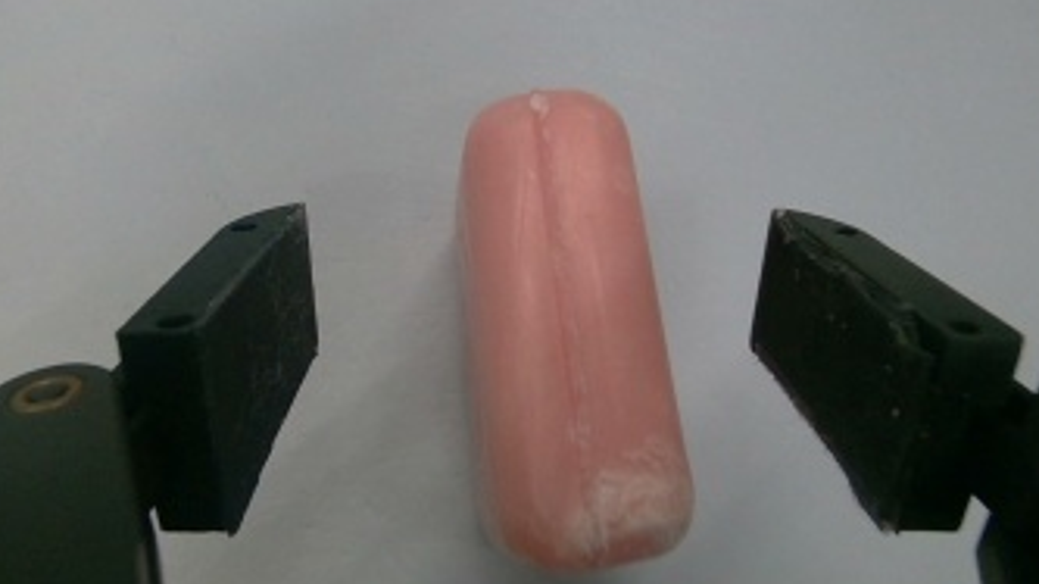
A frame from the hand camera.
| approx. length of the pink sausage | 7.5 cm |
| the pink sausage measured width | 3.0 cm |
